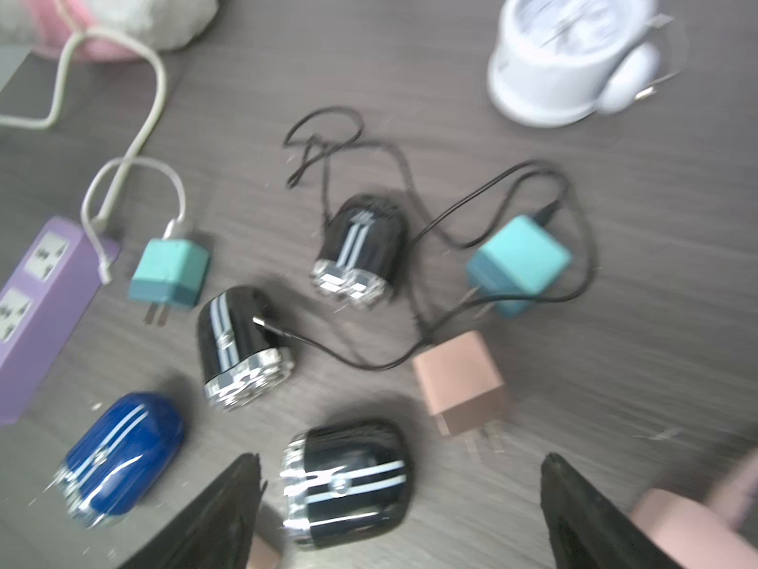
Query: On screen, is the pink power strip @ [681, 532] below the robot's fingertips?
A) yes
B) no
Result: A)
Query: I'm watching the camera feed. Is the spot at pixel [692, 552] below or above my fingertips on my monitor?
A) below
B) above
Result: A)
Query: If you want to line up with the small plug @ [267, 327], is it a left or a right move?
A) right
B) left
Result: B)
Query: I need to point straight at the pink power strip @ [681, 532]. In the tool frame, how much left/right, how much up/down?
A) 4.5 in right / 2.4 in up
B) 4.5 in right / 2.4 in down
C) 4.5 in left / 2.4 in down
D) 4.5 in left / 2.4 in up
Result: B)
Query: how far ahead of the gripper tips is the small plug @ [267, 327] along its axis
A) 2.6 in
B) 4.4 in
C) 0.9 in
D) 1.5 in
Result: B)
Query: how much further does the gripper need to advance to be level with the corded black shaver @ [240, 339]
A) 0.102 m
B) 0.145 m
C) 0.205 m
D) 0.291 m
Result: A)
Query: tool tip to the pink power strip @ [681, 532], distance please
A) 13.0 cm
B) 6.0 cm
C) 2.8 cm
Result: A)
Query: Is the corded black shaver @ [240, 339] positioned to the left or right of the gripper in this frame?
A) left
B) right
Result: A)
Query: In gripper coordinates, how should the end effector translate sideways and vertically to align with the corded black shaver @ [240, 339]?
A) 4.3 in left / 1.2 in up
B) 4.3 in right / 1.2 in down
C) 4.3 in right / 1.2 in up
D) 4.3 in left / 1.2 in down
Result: D)
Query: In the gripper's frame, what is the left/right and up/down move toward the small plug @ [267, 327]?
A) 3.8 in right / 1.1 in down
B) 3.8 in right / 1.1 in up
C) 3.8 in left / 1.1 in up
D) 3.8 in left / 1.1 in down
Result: D)
